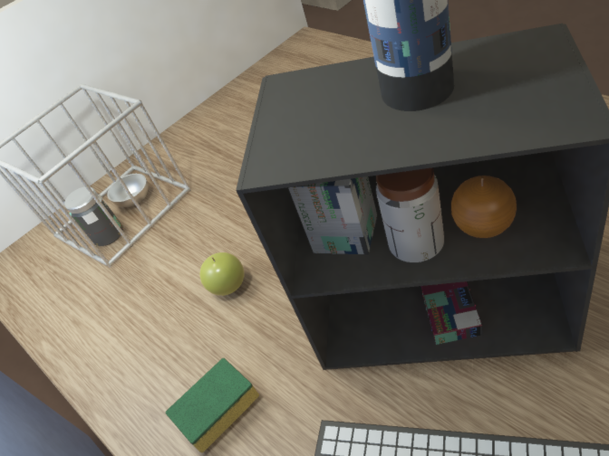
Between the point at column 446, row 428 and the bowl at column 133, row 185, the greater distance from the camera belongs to the bowl at column 133, row 185.
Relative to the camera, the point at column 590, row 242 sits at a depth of 56.8 centimetres.
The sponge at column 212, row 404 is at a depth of 75.2 centimetres.
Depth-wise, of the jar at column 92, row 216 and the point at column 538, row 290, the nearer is the point at column 538, row 290.
